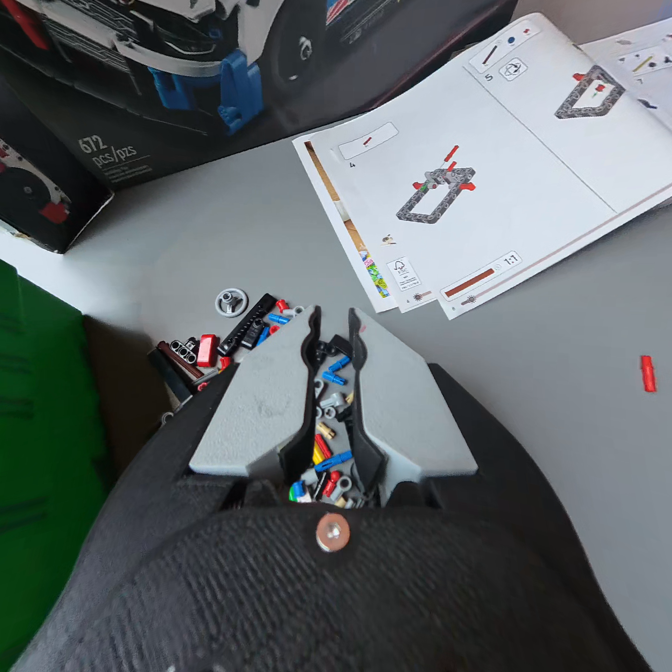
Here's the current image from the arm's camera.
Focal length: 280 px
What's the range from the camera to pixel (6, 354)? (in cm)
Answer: ~13.6 cm
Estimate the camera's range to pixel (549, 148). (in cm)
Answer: ~21.3 cm
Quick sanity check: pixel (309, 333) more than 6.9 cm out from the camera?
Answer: yes
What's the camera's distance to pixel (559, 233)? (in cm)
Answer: ~20.2 cm
